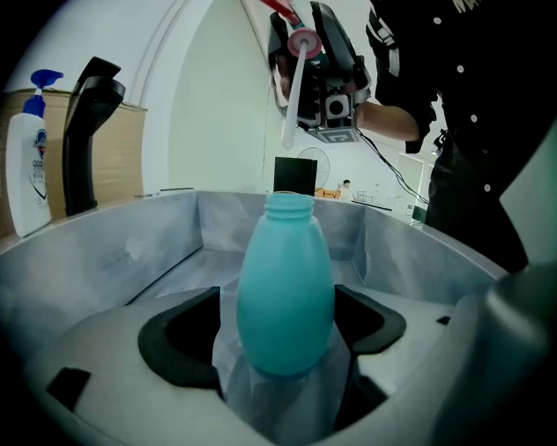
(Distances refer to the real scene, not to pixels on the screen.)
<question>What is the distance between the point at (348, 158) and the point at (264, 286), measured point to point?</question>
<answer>410.7 cm.</answer>
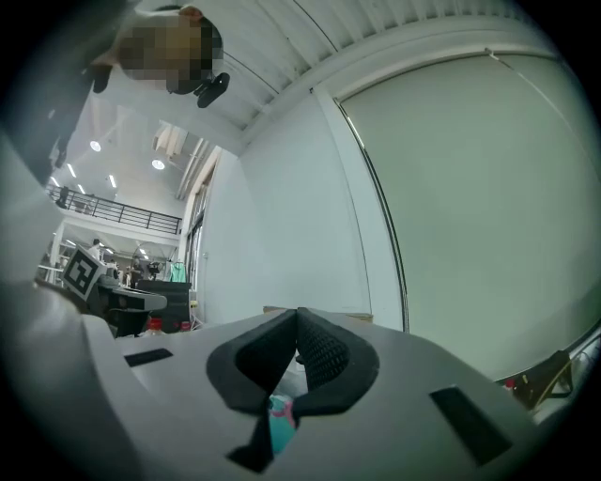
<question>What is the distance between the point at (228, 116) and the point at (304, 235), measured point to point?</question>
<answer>175.3 cm.</answer>
